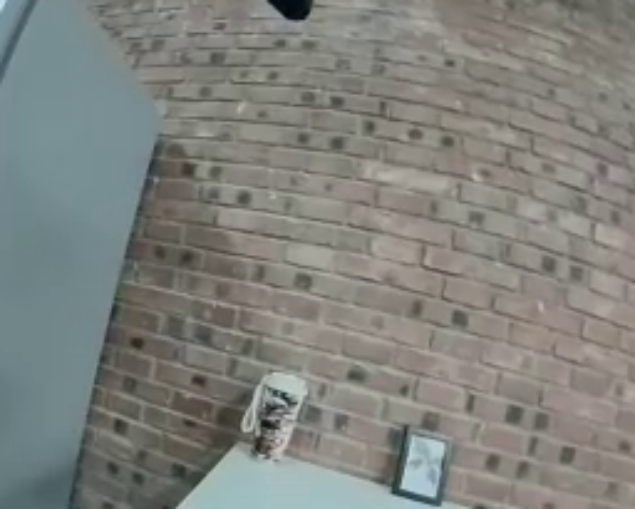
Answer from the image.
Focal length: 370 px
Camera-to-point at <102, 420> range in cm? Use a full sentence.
The point at <102, 420> sits 78.2 centimetres from the camera.

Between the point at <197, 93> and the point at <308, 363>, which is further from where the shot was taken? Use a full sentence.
Depth comparison of the point at <308, 363> and the point at <197, 93>: the farther is the point at <197, 93>.

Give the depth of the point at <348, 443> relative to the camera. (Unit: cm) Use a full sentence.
Seen from the camera, the point at <348, 443> lies at a depth of 79.6 centimetres.

